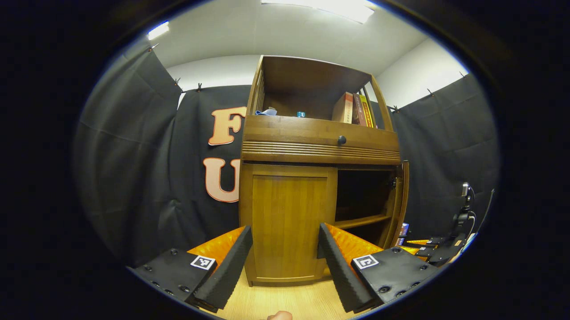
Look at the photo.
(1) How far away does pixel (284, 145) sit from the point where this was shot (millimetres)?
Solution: around 380 millimetres
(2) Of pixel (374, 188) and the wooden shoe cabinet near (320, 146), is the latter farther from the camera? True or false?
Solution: false
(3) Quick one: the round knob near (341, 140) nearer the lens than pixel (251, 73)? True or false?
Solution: true
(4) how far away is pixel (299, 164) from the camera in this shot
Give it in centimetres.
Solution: around 38.5 centimetres
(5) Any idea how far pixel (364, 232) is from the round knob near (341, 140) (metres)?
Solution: around 0.538 metres
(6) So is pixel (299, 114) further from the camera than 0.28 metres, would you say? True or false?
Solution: true
